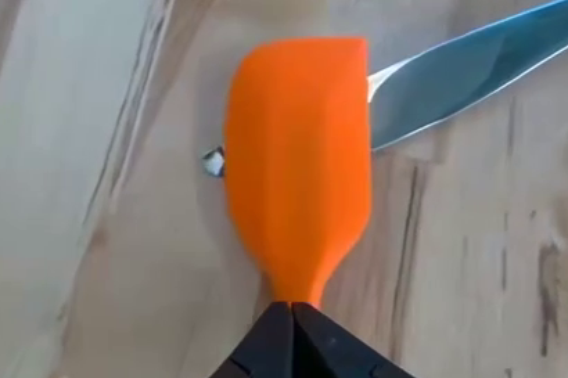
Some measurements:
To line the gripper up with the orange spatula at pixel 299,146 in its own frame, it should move 0.1 cm to the right and 3.8 cm up.
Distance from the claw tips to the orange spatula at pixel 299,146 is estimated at 4.3 cm.
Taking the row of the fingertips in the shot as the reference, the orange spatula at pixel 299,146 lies above it.
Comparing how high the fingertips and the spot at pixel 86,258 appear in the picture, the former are lower.
